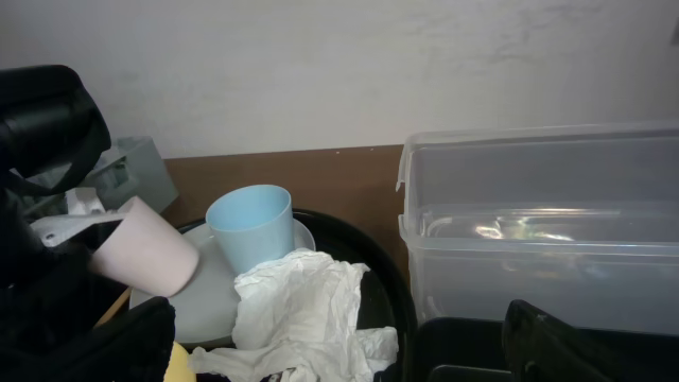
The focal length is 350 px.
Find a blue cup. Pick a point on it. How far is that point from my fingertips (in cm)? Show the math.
Where the fingertips would meet: at (335, 316), depth ~ 9.5 cm
Blue cup: at (248, 216), depth ~ 34.5 cm
Ahead = object depth - fingertip depth = 34.5 - 9.5 = 25.0 cm
Right of the fingertips ~ -8.8 cm
Down from the fingertips ~ -0.8 cm
Distance = sqrt(ahead**2 + right**2 + down**2) = sqrt(25.0**2 + (-8.8)**2 + (-0.8)**2) = 26.5 cm
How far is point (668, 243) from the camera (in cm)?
19.0
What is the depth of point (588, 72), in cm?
50.7
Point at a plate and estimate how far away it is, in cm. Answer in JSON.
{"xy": [204, 302], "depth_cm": 33.6}
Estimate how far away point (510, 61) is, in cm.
51.8
